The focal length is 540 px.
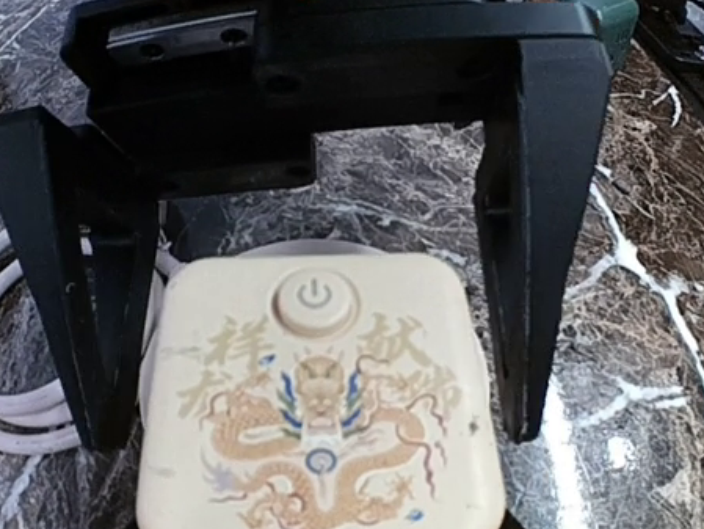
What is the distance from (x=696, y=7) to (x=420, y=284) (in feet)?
1.666

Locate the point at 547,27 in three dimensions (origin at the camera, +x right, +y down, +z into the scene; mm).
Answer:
(39, -46, 94)

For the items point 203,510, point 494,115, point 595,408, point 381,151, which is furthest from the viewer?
point 381,151

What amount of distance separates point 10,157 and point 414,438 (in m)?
0.097

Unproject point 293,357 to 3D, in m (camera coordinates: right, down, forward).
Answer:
(-0.009, 0.015, 0.085)

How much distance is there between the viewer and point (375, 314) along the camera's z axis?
0.091m

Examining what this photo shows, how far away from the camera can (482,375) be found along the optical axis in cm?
8.7

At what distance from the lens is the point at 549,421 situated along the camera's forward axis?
6.75 inches

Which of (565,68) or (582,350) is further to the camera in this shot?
(582,350)

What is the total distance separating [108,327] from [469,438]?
0.308 feet

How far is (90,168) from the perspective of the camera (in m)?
0.114

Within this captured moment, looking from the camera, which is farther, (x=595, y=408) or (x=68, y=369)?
(x=595, y=408)

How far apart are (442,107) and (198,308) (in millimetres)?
72

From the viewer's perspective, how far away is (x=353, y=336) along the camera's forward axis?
8.8 cm

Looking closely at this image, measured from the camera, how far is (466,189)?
0.796ft

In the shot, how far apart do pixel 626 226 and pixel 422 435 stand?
0.650ft

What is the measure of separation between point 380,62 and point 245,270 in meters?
0.048

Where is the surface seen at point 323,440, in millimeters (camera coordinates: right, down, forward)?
(-4, 26, 77)

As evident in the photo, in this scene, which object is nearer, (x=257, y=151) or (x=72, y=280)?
(x=72, y=280)

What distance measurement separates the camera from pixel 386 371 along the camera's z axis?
0.084 metres

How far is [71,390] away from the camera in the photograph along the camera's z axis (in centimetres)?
10.1

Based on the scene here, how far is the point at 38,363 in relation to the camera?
0.575 ft

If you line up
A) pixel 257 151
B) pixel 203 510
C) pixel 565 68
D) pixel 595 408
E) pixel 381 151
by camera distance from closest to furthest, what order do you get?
pixel 203 510 → pixel 565 68 → pixel 257 151 → pixel 595 408 → pixel 381 151
